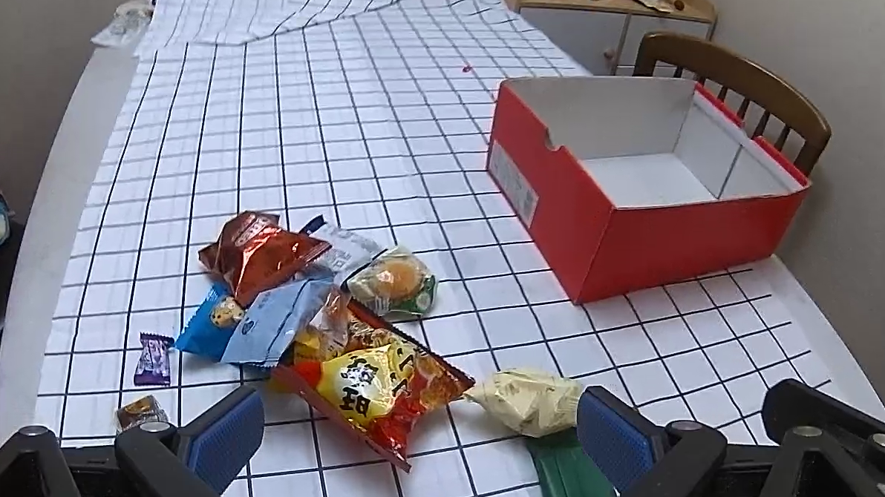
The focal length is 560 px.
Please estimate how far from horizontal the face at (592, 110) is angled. 86 deg
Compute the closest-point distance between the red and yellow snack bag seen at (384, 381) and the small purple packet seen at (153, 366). 10.4 cm
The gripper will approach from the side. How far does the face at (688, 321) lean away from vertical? 90 deg
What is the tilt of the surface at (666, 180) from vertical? 89 deg
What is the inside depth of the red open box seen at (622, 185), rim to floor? 10.5 cm
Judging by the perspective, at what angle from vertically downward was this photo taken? 47 deg
